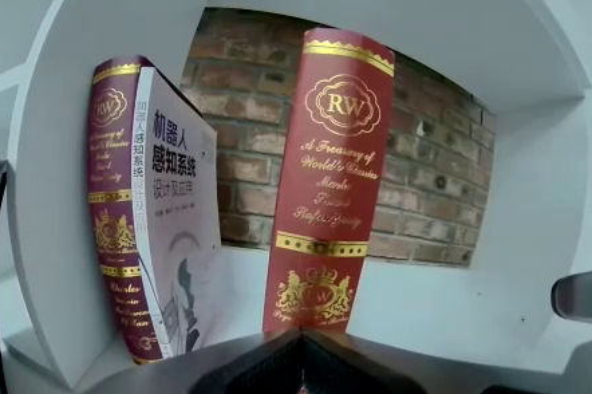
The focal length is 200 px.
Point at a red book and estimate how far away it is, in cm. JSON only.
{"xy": [342, 97], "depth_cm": 9.2}
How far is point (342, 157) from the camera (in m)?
0.097
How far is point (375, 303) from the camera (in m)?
0.371
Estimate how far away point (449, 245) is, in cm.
48.6
